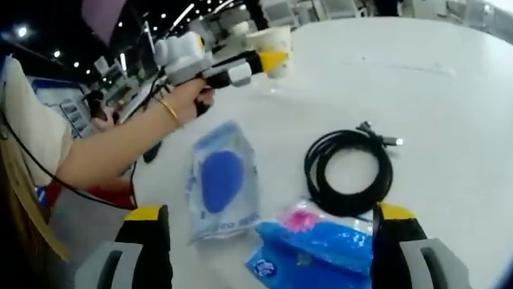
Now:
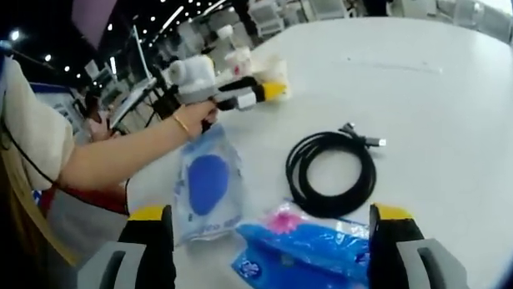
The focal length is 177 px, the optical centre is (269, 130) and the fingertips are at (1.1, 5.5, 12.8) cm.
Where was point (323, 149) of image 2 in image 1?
[340, 147]
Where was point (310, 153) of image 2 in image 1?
[328, 151]
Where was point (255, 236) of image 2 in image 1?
[274, 235]
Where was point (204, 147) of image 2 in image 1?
[218, 143]
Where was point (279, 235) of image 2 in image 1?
[296, 234]
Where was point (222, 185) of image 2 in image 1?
[236, 182]
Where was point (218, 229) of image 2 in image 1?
[232, 227]
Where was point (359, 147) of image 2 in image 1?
[376, 146]
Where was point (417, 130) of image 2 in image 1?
[431, 130]
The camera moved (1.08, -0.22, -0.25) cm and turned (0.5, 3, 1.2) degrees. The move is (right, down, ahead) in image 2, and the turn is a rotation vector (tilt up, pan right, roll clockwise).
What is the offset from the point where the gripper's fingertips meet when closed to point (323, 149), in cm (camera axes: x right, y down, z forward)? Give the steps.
In image 1: (340, 147)
Lens distortion: small
Corrected for the turn = (340, 147) rotated by (-0.5, -3, -1.2) degrees = (330, 147)
Parallax in x = 330 - 323 = 7 px, too small to triangulate
Estimated depth ≈ 21.7 cm
Right of the camera ≈ 6.9 cm
Down from the camera ≈ 2.4 cm
From the fingertips = (right, down, depth) - fingertips = (6.9, 2.4, 21.7) - (1.1, 5.5, 12.8) = (5.8, -3.1, 8.9) cm
Between the fingers? no
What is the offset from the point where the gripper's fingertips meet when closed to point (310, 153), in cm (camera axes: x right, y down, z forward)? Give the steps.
In image 1: (328, 151)
Lens distortion: small
Corrected for the turn = (328, 151) rotated by (-0.5, -3, -1.2) degrees = (318, 151)
Parallax in x = 318 - 310 = 8 px, too small to triangulate
Estimated depth ≈ 21.3 cm
Right of the camera ≈ 5.1 cm
Down from the camera ≈ 2.8 cm
From the fingertips = (right, down, depth) - fingertips = (5.1, 2.8, 21.3) - (1.1, 5.5, 12.8) = (4.0, -2.7, 8.5) cm
Between the fingers? no
